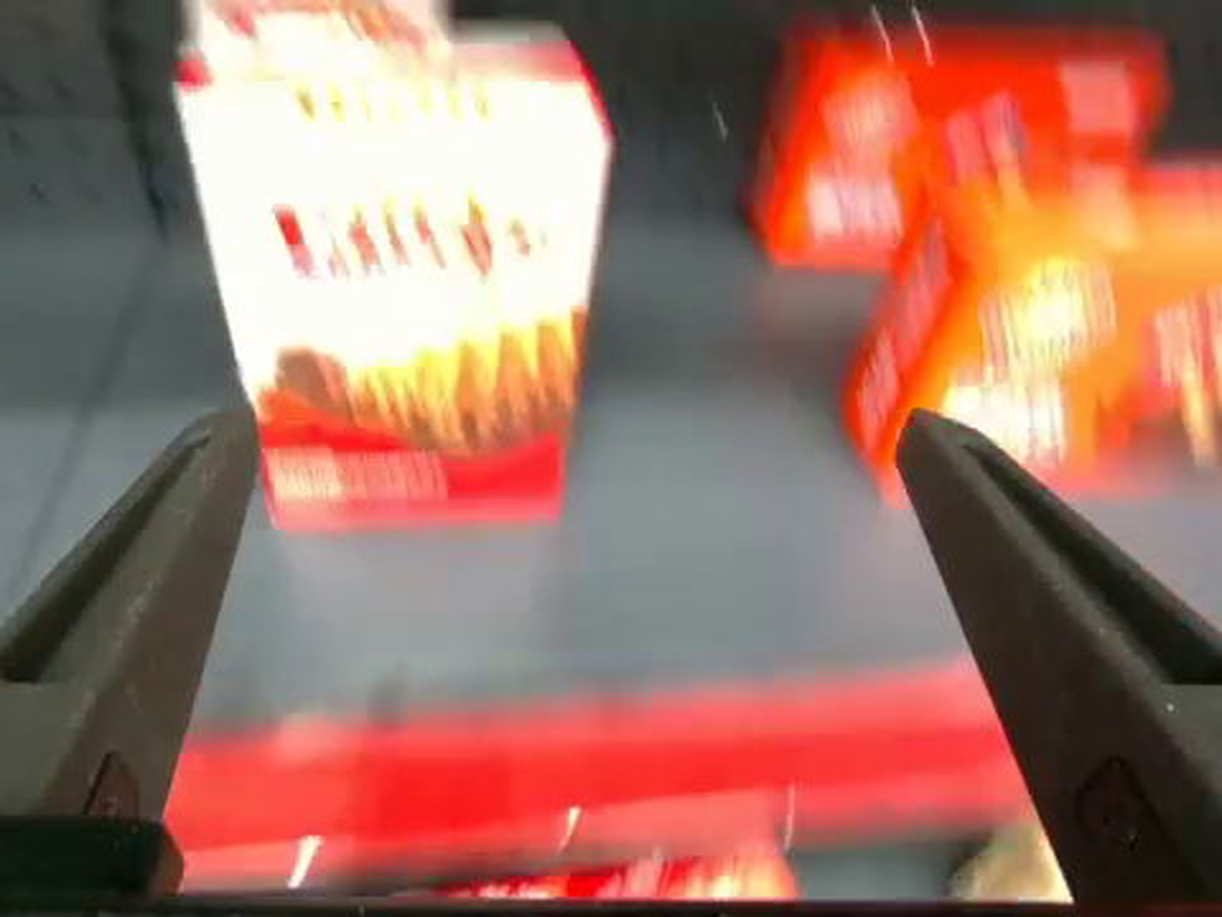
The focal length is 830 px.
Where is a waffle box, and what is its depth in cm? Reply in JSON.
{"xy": [403, 215], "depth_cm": 23.5}
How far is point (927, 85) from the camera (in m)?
0.434
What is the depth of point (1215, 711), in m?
0.073
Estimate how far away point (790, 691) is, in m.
0.253
